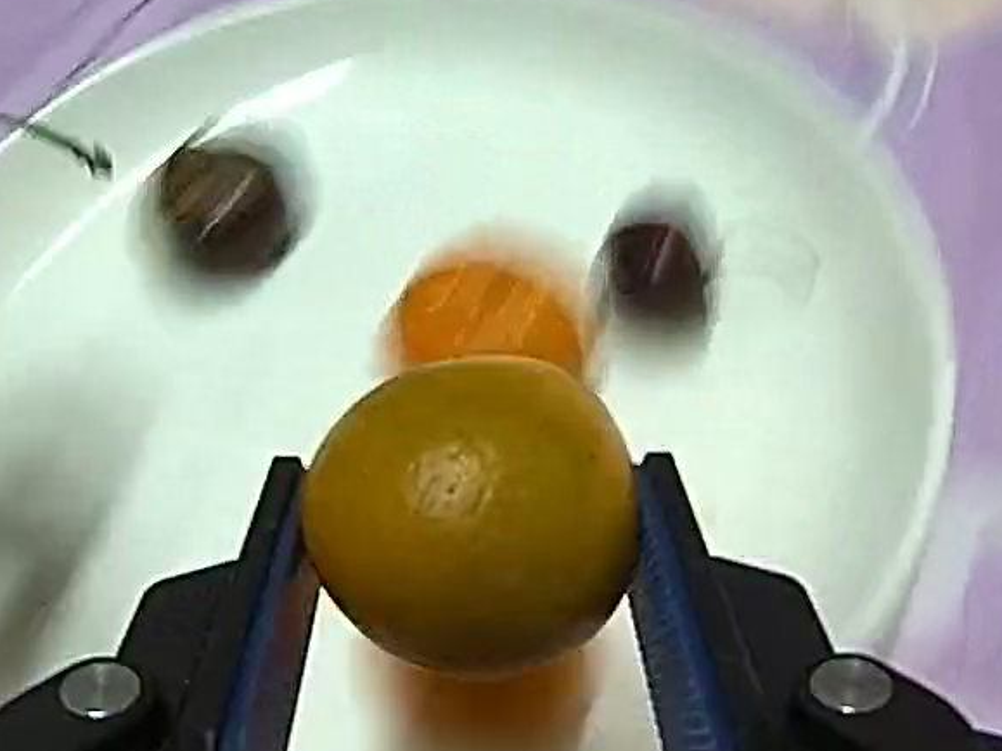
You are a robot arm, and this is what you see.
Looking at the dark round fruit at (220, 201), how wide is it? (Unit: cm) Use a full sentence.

The true width of the dark round fruit at (220, 201) is 3.5cm.

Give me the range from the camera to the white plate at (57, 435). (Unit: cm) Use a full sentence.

The distance between the lens and the white plate at (57, 435) is 24.7cm.

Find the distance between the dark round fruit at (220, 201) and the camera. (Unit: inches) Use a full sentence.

From where the picture was taken, the dark round fruit at (220, 201) is about 10.4in away.

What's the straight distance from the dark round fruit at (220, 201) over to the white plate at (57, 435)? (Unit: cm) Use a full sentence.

Measured in 3D, the distance from the dark round fruit at (220, 201) to the white plate at (57, 435) is 7.2cm.

